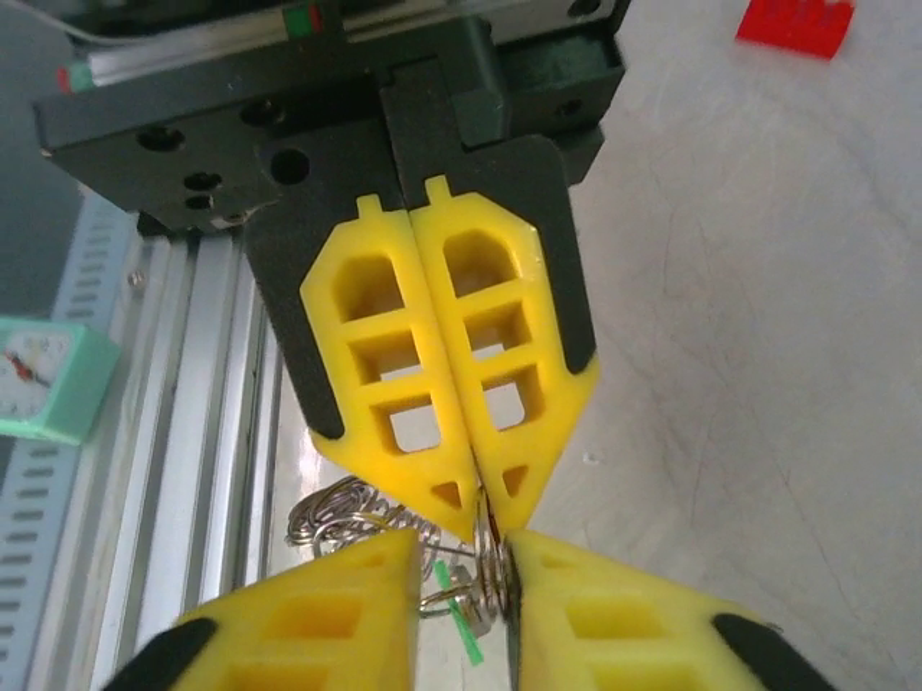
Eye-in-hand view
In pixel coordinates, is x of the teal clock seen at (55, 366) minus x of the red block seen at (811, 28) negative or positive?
Negative.

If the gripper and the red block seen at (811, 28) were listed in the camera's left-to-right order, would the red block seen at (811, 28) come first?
No.

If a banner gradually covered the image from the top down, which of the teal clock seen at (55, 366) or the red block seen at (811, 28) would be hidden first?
The red block.

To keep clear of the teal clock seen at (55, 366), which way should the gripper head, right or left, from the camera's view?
Right.

